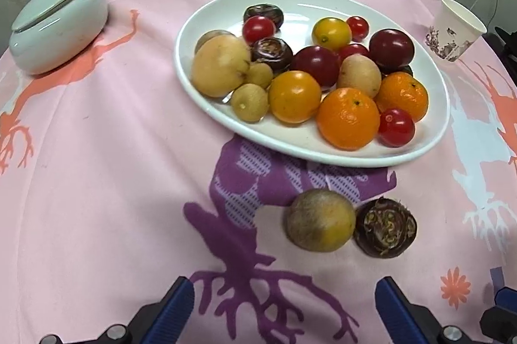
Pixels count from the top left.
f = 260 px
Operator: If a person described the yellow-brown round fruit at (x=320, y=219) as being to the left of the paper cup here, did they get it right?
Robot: Yes
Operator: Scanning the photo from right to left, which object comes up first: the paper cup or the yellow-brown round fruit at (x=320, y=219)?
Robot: The paper cup
